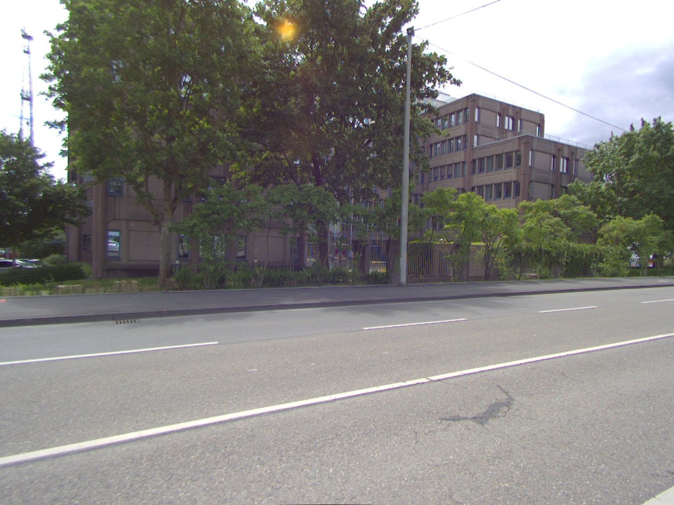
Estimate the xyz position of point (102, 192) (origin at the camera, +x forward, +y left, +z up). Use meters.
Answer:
(23.47, 13.30, 3.26)

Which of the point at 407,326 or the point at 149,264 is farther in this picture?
the point at 149,264

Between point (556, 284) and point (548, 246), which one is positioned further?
point (548, 246)

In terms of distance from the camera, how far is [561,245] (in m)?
26.0

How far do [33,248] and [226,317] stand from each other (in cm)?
3785

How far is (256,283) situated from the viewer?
1531cm

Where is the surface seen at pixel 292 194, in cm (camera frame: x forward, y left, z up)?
(1511, 161, 204)

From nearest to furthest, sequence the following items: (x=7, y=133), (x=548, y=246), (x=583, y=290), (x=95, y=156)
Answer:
(x=95, y=156), (x=583, y=290), (x=7, y=133), (x=548, y=246)

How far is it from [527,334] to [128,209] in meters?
23.1

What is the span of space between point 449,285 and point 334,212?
527 centimetres

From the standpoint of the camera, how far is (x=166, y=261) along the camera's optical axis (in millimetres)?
16763

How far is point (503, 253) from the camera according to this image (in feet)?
84.7

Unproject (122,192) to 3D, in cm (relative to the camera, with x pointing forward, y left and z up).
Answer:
(2401, 1245, 332)

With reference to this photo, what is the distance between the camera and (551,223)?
25376 millimetres

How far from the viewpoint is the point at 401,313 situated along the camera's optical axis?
33.8ft

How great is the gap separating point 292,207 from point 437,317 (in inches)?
299

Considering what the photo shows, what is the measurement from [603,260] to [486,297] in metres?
19.9

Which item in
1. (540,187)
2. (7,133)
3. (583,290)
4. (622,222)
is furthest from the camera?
(540,187)

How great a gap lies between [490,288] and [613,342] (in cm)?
889

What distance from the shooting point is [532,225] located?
896 inches

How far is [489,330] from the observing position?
801 cm

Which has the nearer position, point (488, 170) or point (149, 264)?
point (149, 264)

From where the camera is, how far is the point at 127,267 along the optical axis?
24.1 m
